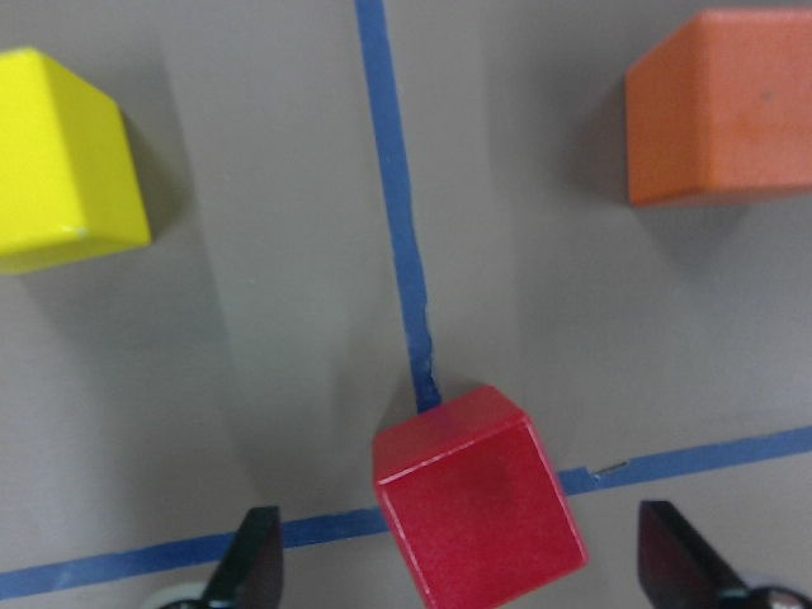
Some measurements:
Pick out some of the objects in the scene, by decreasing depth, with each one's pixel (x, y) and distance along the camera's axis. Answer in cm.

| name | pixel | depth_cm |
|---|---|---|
| red cube | [467, 490] | 19.2 |
| orange cube | [720, 111] | 18.7 |
| yellow cube | [70, 190] | 17.5 |

